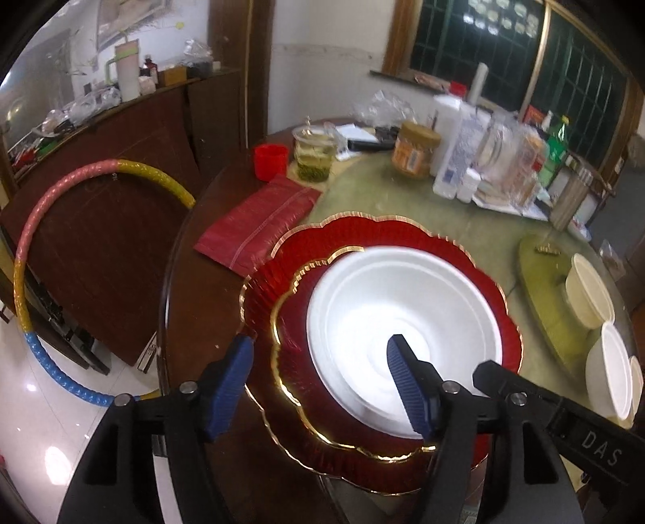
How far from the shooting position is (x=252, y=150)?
1.381 feet

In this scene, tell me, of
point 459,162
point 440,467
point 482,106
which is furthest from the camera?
point 482,106

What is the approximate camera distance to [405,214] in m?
0.34

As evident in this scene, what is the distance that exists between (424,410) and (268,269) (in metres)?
0.12

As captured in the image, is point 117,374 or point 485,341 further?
point 117,374

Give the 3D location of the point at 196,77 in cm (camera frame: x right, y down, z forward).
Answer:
(-54.4, -85.9, 73.1)

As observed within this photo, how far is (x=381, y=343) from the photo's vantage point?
160mm

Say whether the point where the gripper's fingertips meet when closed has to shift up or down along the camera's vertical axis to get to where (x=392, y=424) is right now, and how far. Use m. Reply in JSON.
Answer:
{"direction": "down", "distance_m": 0.040}

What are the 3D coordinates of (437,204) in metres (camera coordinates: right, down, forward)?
(0.196, -0.114, 0.372)

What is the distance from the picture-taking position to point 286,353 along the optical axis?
13.8cm

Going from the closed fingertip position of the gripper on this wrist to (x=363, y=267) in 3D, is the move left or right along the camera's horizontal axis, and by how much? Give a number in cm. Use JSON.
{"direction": "right", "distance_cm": 2.9}

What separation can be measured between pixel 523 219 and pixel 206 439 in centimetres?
61.2

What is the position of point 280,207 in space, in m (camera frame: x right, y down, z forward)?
(-0.049, -0.080, 0.294)

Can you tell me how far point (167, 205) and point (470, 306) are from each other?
3.402 ft

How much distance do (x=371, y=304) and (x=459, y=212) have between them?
0.31 meters

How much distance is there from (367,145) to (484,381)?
0.47 metres

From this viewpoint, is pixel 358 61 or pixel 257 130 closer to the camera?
pixel 358 61

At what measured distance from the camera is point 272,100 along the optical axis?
56.86 inches

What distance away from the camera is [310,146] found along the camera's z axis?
32.1cm

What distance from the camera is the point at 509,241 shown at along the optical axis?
34.8 centimetres

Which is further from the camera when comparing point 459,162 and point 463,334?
point 459,162

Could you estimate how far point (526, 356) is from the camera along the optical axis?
213 millimetres

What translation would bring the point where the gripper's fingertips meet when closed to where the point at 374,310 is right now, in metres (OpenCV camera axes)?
(0.039, -0.008, 0.042)

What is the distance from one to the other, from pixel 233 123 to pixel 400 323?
1404 mm

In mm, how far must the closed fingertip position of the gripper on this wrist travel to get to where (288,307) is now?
37

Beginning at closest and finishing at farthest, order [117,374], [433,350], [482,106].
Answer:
[433,350] < [117,374] < [482,106]

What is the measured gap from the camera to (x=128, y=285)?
74.5 centimetres
